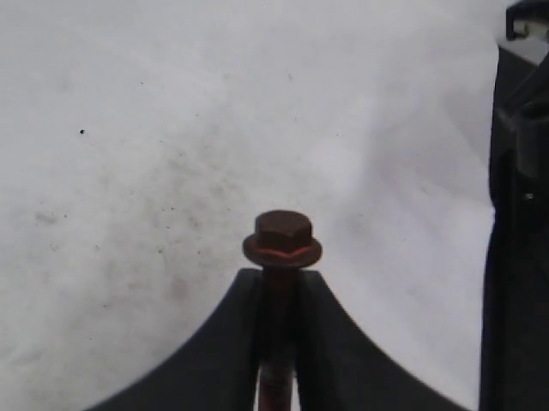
A straight line from the rusty bolt near <282, 244> to pixel <153, 319> would be 23.3 cm long.
Of pixel <414, 218> and pixel <153, 319>, the one farther from the camera is pixel <414, 218>.
Taking depth into account, pixel <323, 119> and pixel <344, 278> are 17.8 cm apart.
From the lens, the rusty bolt near <282, 244> is about 9.9 cm away.
Between pixel <370, 270> and pixel <530, 237>, the lens is nearest to pixel <370, 270>.
By my estimate, pixel <228, 376> is 6.7 cm from the camera.
From the viewpoint of this photo, pixel <344, 278> is 36.1 cm away.
In camera coordinates, pixel <323, 119> has a depth of 45.4 cm.
